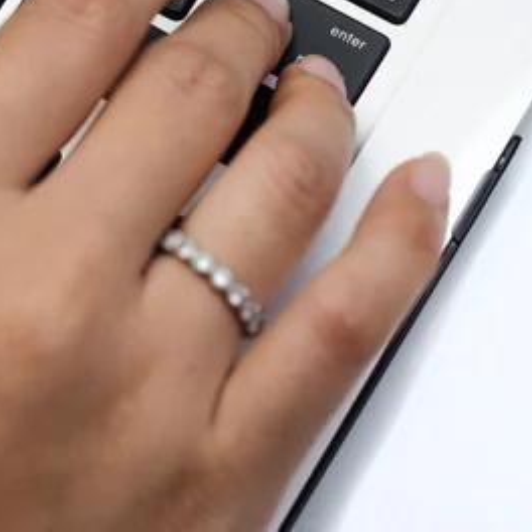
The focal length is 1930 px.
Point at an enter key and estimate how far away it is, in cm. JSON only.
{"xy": [325, 35], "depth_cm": 33.9}
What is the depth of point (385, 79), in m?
0.339
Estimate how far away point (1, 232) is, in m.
0.308
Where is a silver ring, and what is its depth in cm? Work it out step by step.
Position in the image: (216, 279)
Endpoints: (168, 230), (262, 327)
Size in pixels = √((262 − 168)² + (327 − 230)²) = 135 px
Real size ≈ 2.2 cm
Depth = focal length × real size / size in pixels = 1930 × 2.2 / 135 = 31.5 cm
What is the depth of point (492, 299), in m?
0.353
